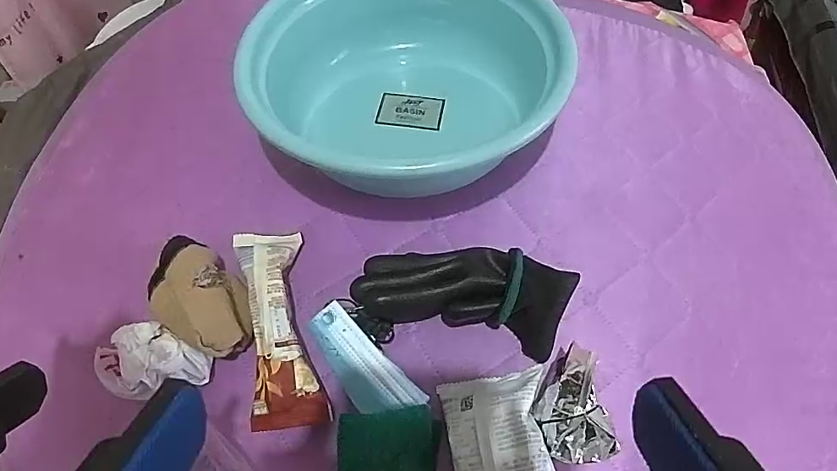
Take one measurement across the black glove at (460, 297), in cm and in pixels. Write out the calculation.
Actual size ≈ 14.4 cm
Opposite edges: (351, 284), (565, 310)
Size in the image = √((565 − 351)² + (310 − 284)²) = 216 px
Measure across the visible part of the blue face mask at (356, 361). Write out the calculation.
Actual size ≈ 7.9 cm
Opposite edges: (316, 314), (397, 409)
Size in the image = √((397 − 316)² + (409 − 314)²) = 125 px
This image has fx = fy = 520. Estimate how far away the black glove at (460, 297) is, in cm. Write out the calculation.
Distance from the camera = focal length × actual size ÷ size in the image = 520 × 14.4 ÷ 216 = 34.7 cm
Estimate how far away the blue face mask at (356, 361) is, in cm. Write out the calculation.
Distance from the camera = focal length × actual size ÷ size in the image = 520 × 7.9 ÷ 125 = 32.9 cm
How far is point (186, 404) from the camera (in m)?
0.100
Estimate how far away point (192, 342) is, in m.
0.326
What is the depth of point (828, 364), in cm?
32.2
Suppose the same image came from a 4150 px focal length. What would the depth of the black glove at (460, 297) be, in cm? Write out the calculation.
Distance from the camera = focal length × actual size ÷ size in the image = 4150 × 14.4 ÷ 216 = 276.7 cm
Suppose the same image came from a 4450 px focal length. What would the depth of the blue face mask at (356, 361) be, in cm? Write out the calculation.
Distance from the camera = focal length × actual size ÷ size in the image = 4450 × 7.9 ÷ 125 = 281.2 cm
